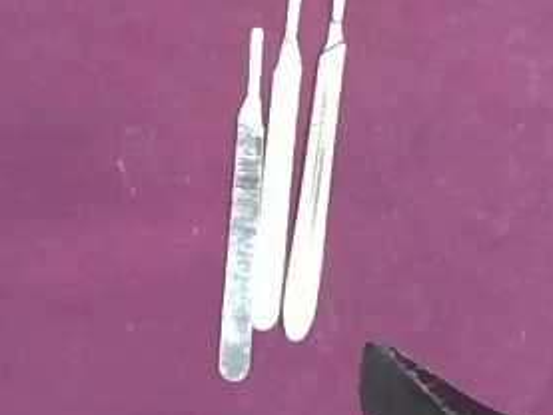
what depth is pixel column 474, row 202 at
28.8cm.
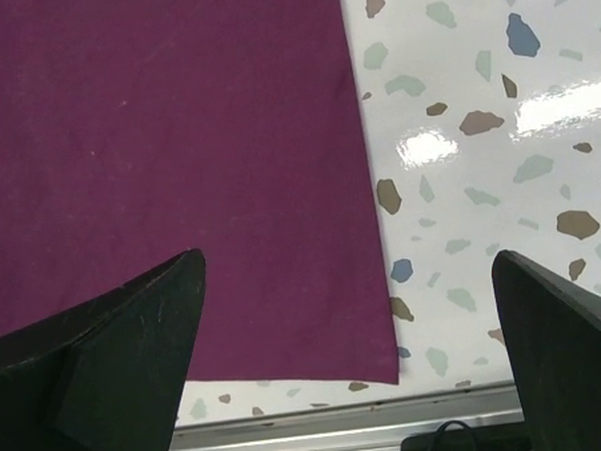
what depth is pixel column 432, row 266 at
29.0cm.
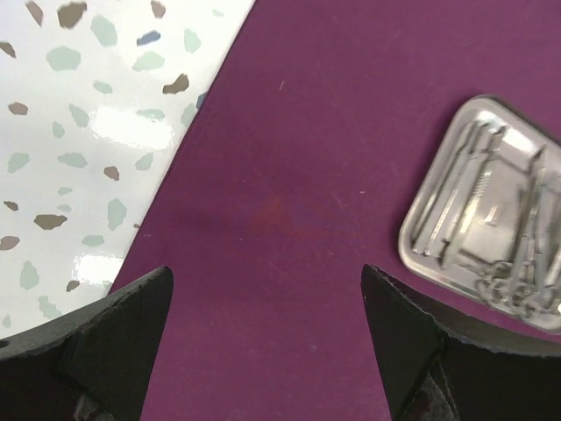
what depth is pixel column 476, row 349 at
6.3cm.
